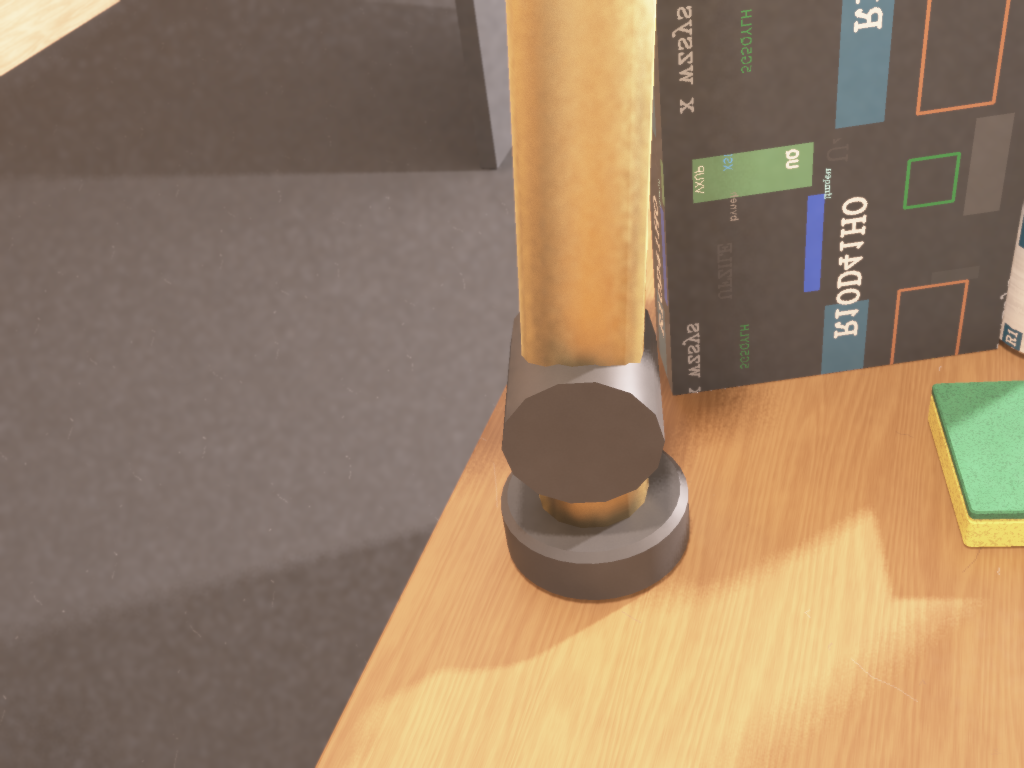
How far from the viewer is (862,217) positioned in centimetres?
64.8

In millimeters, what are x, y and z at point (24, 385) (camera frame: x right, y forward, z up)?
(-824, 1959, -3)

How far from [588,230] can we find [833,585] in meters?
0.236

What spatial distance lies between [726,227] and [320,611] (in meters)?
0.987

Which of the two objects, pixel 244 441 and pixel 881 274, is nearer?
pixel 881 274

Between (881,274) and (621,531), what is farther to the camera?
(881,274)

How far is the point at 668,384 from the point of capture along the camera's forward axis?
726 millimetres

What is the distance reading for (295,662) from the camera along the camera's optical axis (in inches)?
55.92

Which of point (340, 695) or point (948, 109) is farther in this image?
point (340, 695)

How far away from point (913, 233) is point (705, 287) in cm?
12.0

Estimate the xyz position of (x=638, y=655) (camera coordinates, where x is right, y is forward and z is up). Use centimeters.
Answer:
(6.2, 56.6, -13.3)

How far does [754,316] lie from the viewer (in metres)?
0.684

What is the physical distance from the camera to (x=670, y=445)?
682 mm

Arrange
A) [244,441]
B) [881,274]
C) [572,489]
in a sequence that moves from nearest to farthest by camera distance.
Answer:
1. [572,489]
2. [881,274]
3. [244,441]

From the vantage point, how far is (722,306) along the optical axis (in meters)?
0.678

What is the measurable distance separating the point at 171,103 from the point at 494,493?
243.6cm

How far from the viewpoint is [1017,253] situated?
0.673m

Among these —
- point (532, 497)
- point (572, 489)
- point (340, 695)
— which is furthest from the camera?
point (340, 695)

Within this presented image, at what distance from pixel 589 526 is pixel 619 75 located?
24.0 centimetres

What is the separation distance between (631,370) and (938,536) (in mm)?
201

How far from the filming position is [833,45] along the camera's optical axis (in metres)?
0.585

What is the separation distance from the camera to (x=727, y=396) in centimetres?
71.1

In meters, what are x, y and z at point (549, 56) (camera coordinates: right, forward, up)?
(0.014, 0.437, 0.123)
